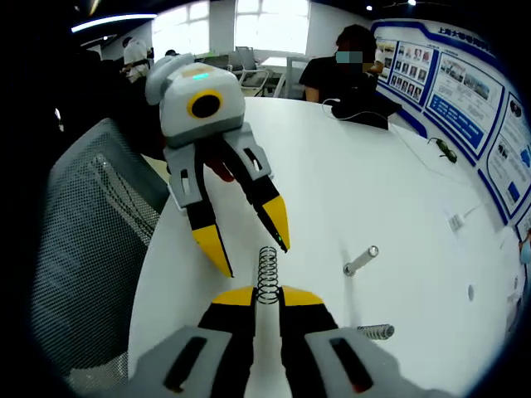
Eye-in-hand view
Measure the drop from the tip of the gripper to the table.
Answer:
53 mm.
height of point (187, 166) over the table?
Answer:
100 mm.
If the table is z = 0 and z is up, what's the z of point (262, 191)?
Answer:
76 mm.
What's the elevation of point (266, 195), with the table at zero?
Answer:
74 mm.
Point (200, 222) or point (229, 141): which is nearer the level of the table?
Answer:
Point (200, 222).
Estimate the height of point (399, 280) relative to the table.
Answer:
0 mm.
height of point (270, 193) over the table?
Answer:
74 mm.
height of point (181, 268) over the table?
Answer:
0 mm.
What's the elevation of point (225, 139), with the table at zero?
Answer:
107 mm.
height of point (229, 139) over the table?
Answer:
106 mm.
